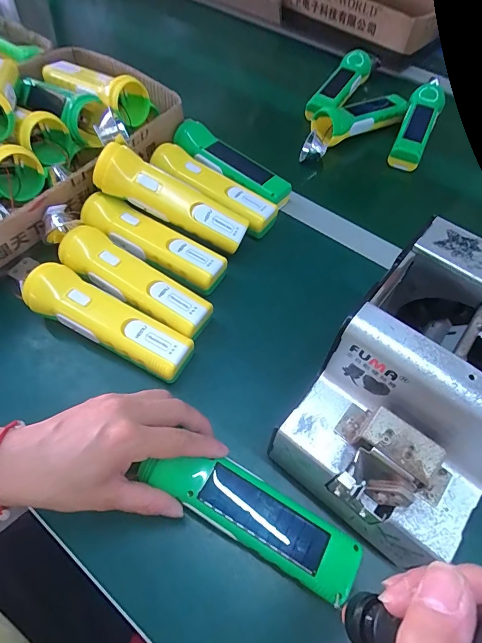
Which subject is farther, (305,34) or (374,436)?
(305,34)

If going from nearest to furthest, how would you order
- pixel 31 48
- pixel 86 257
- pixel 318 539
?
1. pixel 318 539
2. pixel 86 257
3. pixel 31 48

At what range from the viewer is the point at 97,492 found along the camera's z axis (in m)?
0.241

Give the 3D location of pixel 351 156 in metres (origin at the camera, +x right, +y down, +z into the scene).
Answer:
(0.170, -0.253, 0.580)

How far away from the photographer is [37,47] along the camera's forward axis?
1.778ft

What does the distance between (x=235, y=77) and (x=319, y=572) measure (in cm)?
124.9

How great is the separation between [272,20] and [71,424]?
88.9 cm

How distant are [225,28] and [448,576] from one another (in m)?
1.087

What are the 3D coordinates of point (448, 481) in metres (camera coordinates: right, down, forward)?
(0.129, 0.099, 0.235)

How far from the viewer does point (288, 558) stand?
254 mm

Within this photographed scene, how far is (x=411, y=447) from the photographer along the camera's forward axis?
223 mm

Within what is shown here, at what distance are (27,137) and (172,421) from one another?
0.335m

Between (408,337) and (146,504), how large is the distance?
201 millimetres

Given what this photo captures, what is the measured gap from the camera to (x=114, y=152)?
1.246 feet

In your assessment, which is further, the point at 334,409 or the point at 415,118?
the point at 415,118

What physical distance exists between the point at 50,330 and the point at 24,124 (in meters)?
0.210

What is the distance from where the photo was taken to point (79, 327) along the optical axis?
347 mm

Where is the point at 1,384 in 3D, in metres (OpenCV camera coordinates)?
(-0.229, 0.061, 0.365)

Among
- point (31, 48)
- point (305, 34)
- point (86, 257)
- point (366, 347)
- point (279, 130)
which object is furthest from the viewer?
point (279, 130)

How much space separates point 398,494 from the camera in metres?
0.223

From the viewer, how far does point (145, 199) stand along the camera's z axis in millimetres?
399

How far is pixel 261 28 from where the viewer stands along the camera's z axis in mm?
816

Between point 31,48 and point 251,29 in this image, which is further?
point 251,29
